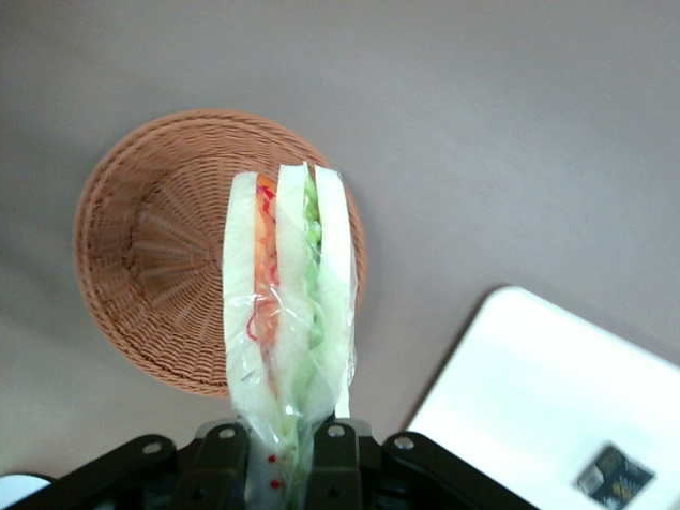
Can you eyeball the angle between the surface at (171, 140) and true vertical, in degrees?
34
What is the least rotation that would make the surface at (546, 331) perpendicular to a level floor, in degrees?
90
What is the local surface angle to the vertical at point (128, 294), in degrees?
33
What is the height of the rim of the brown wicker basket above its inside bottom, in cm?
4.5
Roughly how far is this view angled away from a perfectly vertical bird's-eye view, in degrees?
12
